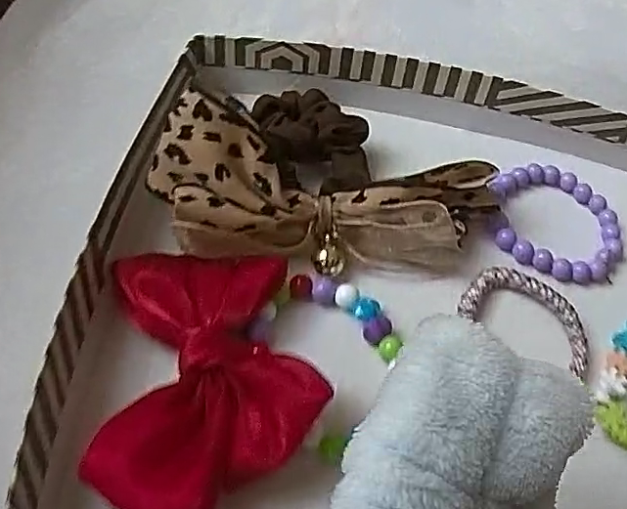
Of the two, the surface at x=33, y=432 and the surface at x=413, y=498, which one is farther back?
surface at x=33, y=432
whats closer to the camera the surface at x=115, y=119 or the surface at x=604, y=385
surface at x=604, y=385
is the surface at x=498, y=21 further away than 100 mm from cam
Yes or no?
yes
